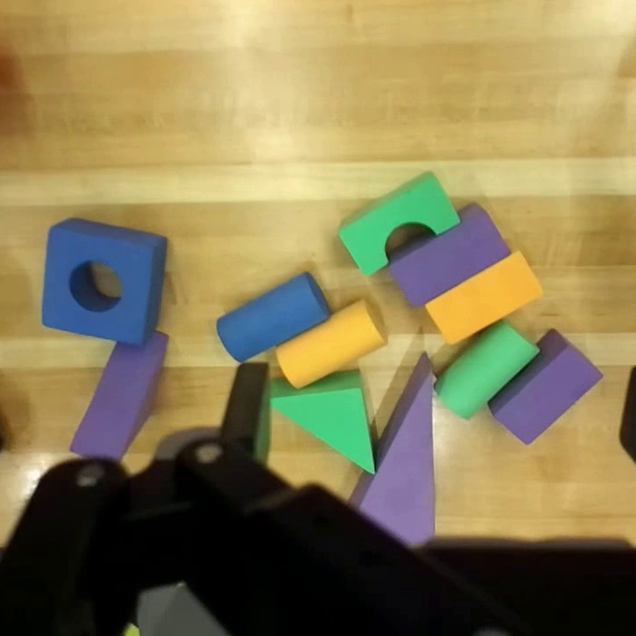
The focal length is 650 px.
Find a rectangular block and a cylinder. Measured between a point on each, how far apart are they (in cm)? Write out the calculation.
Rectangular block: pixel (483, 297), depth ≈ 44.6 cm
Cylinder: pixel (330, 344), depth ≈ 45.9 cm
Difference in the image plane ≈ 11.0 cm
Depth difference = 45.9 - 44.6 = 1.3 cm
Straight-line distance = sqrt(difference in the image plane^2 + depth difference^2) = sqrt(11.0^2 + 1.3^2) = 11.1 cm
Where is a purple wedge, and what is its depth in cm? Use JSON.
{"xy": [405, 468], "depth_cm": 50.0}
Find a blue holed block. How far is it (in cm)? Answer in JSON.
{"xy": [103, 278], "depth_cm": 49.0}
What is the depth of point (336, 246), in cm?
48.5
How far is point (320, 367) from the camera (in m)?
0.463
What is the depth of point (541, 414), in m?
0.472
